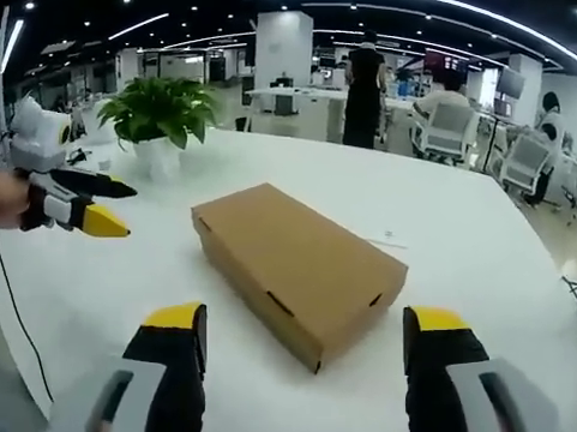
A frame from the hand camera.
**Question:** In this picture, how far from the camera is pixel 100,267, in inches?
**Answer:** 14 inches

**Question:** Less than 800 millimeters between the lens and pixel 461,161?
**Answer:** No

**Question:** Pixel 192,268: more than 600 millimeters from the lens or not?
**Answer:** No

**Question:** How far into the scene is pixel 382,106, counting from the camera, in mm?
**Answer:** 2529 millimeters

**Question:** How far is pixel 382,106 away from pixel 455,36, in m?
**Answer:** 4.69 meters

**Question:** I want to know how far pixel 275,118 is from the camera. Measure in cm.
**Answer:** 479 centimeters

